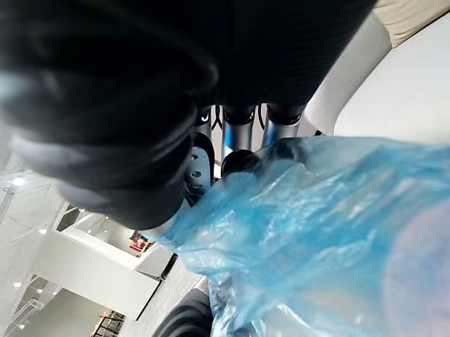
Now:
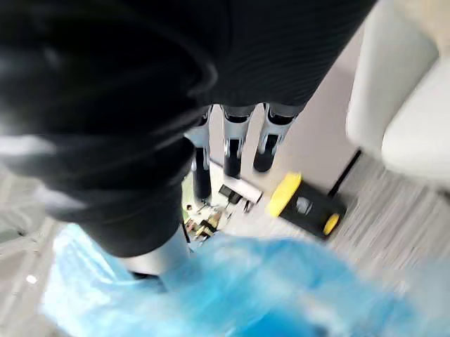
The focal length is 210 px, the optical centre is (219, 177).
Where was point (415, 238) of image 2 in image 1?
hidden
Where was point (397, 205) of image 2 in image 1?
hidden
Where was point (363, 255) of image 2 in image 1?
hidden
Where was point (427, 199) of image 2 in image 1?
hidden
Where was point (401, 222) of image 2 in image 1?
hidden
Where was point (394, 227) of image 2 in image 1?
hidden
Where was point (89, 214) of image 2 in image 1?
on the gripper
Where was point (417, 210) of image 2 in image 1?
hidden
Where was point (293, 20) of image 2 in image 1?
on the gripper
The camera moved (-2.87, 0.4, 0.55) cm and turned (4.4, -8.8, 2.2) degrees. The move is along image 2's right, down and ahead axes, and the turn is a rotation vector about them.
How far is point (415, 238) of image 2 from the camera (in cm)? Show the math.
Match in image 1: hidden, so can't triangulate
Depth by eye ~ 78.7 cm
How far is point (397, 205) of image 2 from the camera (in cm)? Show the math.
Match in image 1: hidden, so can't triangulate
Depth by eye ~ 93.9 cm
